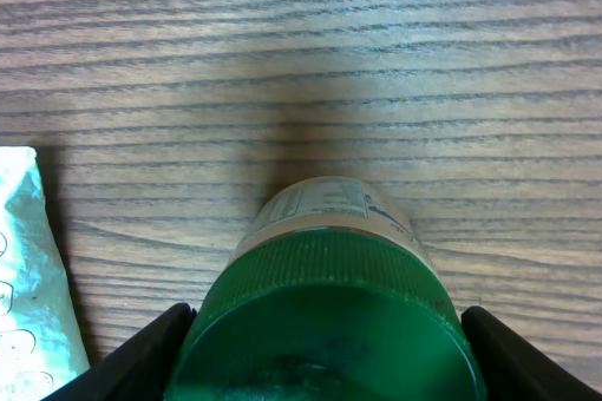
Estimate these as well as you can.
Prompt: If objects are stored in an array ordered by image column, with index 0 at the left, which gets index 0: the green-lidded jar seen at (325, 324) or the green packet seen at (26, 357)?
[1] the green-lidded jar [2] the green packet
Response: [2] the green packet

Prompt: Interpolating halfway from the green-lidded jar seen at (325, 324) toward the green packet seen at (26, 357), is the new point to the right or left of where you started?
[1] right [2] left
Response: [2] left

